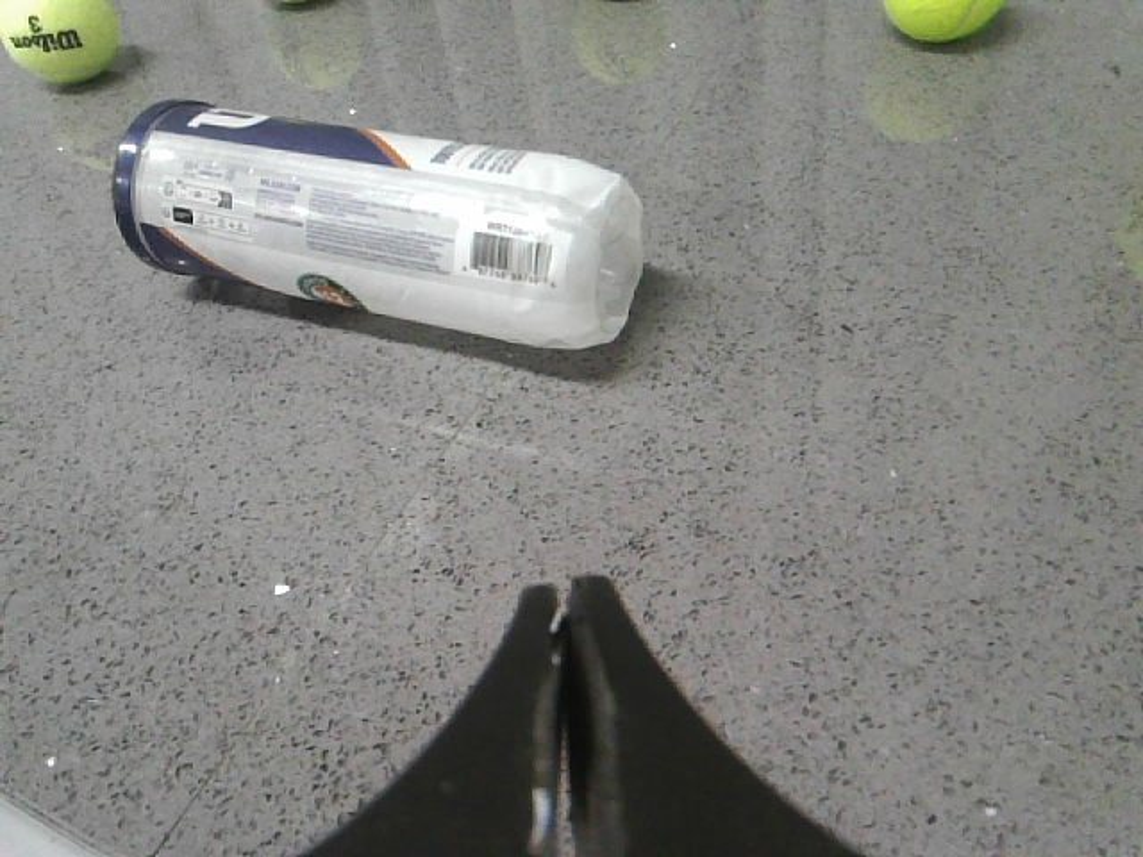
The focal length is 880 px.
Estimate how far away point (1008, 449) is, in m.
0.304
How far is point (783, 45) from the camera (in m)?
0.525
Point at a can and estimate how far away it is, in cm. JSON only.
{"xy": [513, 245], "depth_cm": 31.5}
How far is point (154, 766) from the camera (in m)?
0.254
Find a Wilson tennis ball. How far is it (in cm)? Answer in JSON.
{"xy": [65, 40], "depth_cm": 54.7}
